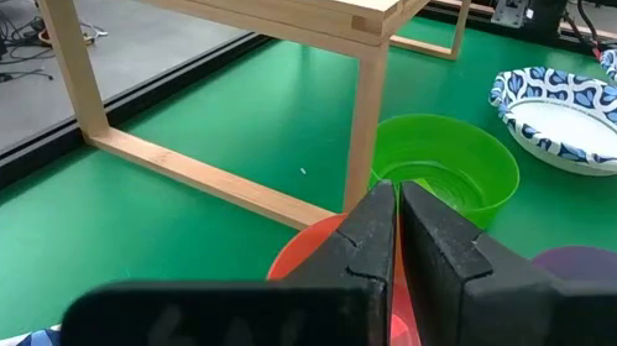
L/R of the blue patterned plate near (584, 125) w.r.t. gripper = right
the green bowl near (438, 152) side relative to gripper (left/right) = right
remaining end effector advance to the green bowl = 23.7 centimeters
